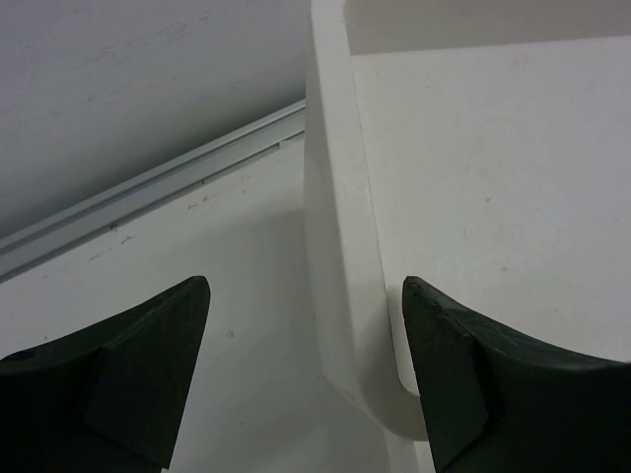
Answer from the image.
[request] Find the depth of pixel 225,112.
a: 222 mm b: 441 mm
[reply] b: 441 mm
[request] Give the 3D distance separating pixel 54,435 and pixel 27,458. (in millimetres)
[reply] 4 mm
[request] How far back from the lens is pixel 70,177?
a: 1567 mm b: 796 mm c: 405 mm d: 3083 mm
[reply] c: 405 mm
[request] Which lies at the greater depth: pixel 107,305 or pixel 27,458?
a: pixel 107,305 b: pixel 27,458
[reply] a: pixel 107,305
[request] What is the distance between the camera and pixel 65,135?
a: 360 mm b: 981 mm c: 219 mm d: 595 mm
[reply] a: 360 mm
